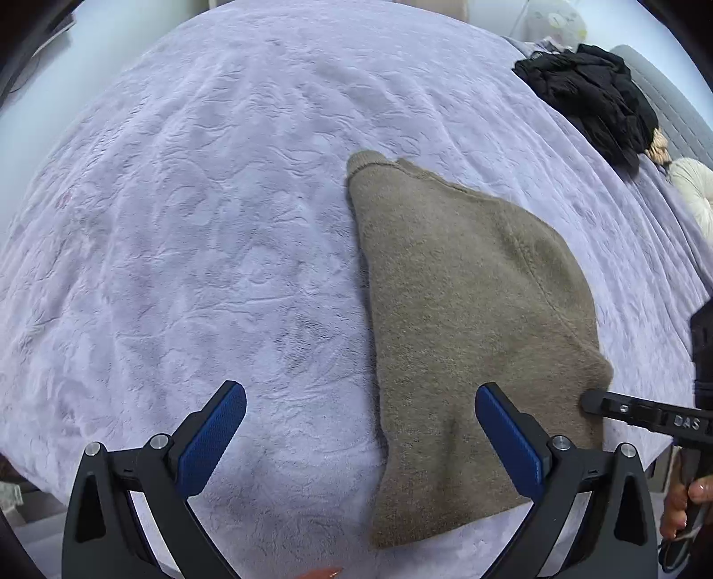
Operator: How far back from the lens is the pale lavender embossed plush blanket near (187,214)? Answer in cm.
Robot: That's 21.3cm.
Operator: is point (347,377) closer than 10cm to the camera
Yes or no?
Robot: No
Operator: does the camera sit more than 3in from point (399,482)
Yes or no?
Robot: Yes
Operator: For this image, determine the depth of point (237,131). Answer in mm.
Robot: Looks like 244mm.
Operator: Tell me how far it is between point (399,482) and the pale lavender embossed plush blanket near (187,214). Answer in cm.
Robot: Approximately 28.5cm.
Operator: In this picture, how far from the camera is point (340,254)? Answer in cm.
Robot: Roughly 22.0cm.
